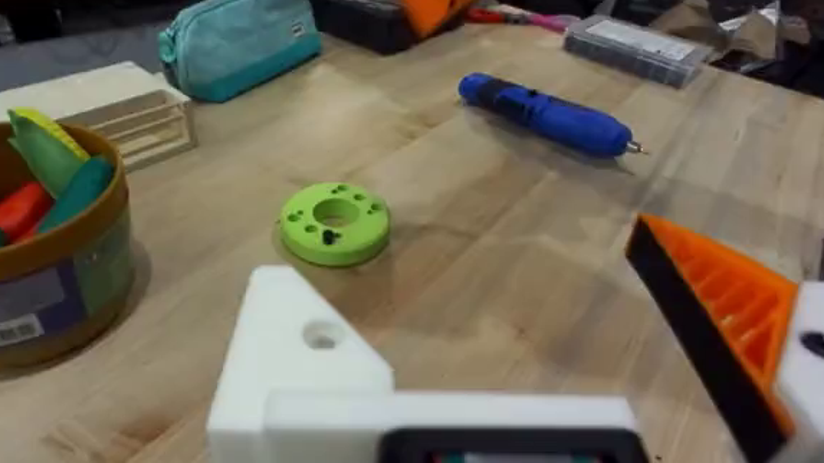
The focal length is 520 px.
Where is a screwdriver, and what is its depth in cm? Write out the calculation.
Position in the image: (565, 122)
Edge pixels: (461, 80), (645, 153)
Apparent size = sqrt((645 - 461)**2 + (153 - 80)**2) = 198 px
Physical size ~ 22.7 cm
Depth = focal length * physical size / apparent size = 520 * 22.7 / 198 = 59.6 cm
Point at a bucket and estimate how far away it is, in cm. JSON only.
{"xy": [29, 296], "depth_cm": 27.2}
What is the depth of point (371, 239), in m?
0.40
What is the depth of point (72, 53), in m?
1.30
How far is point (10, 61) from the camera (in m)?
1.24
